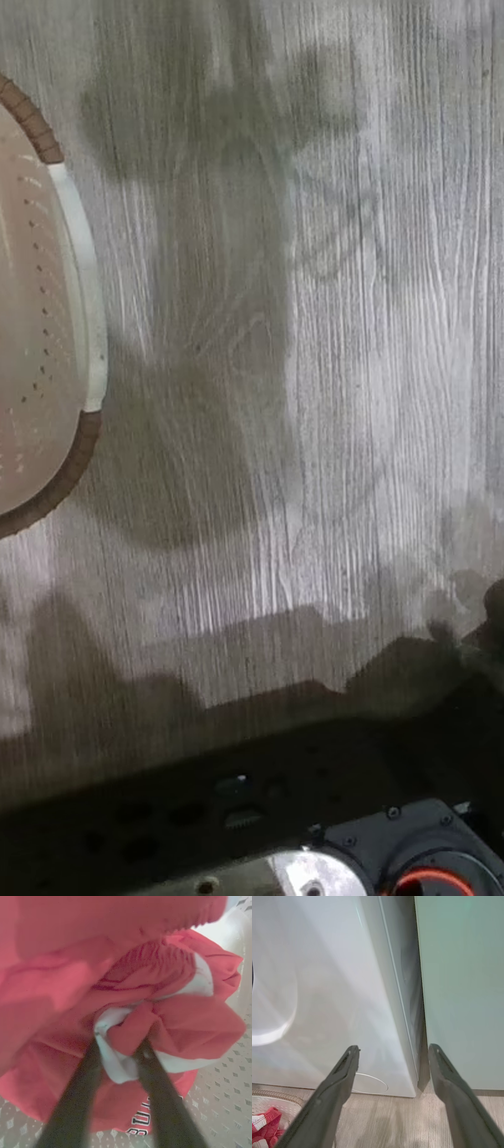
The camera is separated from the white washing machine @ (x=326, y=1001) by 20.6 centimetres.
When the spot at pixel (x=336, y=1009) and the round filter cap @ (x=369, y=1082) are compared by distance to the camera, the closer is the spot at pixel (x=336, y=1009).
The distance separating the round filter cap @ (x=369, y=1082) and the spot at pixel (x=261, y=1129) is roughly 24.0 centimetres.
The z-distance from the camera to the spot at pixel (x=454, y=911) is 11.7 centimetres.
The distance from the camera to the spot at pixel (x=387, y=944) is 15.5 centimetres.
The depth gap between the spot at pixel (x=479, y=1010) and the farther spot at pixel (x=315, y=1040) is 10.1 centimetres.
